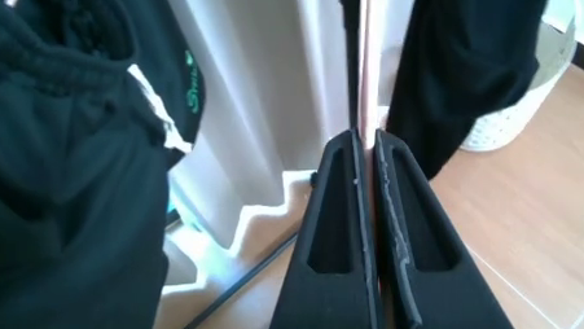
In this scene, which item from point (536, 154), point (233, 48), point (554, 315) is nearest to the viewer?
point (233, 48)

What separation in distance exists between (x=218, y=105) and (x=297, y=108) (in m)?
0.251

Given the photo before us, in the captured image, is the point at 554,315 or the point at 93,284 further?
the point at 554,315

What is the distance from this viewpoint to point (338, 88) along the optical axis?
1.178 m

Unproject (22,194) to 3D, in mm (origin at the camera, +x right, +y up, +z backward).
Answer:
(-172, -19, -291)

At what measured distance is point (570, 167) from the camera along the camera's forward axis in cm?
125.7

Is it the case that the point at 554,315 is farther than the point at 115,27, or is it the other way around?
the point at 554,315

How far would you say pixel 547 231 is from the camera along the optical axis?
1164 mm

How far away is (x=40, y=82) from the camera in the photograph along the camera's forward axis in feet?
0.950

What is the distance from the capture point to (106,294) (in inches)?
15.78

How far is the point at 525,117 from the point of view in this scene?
3.867ft

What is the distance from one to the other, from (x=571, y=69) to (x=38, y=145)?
5.536ft

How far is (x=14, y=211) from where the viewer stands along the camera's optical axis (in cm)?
28.6

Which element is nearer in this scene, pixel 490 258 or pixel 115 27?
pixel 115 27

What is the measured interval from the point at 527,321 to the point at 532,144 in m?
0.573

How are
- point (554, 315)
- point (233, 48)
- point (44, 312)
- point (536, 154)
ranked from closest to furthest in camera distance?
point (44, 312), point (233, 48), point (554, 315), point (536, 154)

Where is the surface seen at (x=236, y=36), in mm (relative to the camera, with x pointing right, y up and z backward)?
(-102, 240, -811)

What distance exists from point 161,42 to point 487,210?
1.038 metres

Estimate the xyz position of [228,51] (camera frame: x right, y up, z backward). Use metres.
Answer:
(-0.113, 0.207, -0.789)

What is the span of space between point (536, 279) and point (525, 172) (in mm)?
338

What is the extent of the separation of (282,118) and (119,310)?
2.376ft

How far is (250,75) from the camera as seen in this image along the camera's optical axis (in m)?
0.909

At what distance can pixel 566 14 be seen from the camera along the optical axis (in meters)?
1.170
